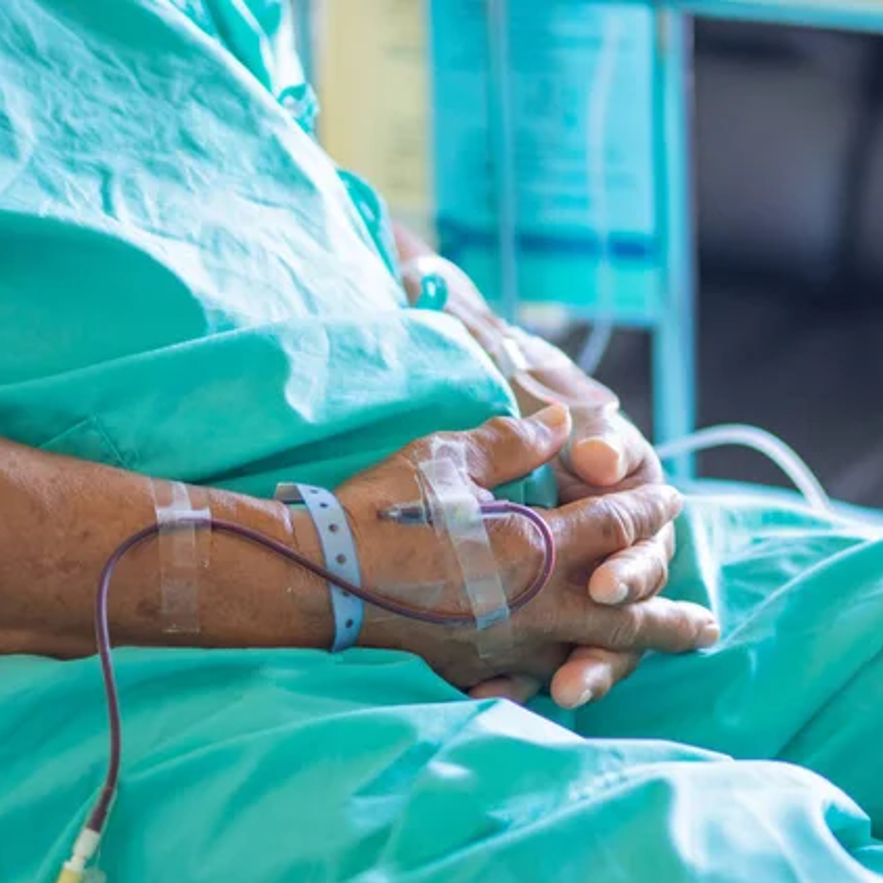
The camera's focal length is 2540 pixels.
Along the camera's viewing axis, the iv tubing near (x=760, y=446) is 155 centimeters out.
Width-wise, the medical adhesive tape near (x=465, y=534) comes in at 2 centimeters.
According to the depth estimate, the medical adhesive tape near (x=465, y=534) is 112 centimeters from the camera.
